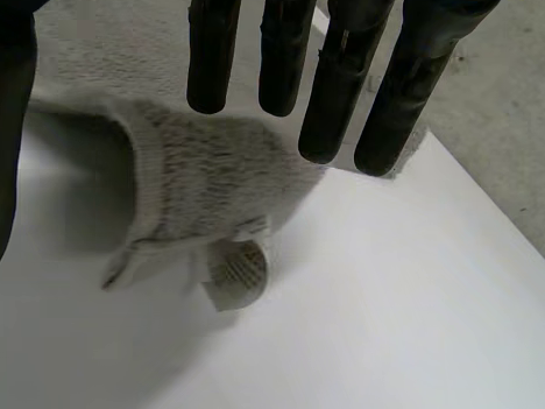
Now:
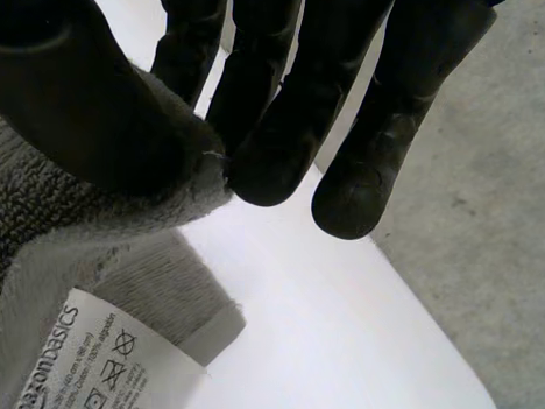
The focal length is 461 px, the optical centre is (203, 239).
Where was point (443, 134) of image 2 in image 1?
out of view
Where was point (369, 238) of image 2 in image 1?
[503, 214]
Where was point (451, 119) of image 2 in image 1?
out of view
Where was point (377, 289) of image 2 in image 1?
[522, 264]
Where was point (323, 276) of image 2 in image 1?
[471, 250]
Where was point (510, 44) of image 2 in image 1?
out of view
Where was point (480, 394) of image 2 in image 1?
out of view
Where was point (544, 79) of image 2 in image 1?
out of view
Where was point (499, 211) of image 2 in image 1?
out of view
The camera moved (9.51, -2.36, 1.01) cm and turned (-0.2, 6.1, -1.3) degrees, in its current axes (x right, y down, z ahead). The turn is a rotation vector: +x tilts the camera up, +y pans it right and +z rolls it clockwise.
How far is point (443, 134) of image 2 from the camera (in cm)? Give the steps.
Same point in image 1: out of view, so can't triangulate
Depth by eye ≈ 51.4 cm
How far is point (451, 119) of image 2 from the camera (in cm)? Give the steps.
Same point in image 1: out of view, so can't triangulate
Depth by eye ≈ 50.5 cm
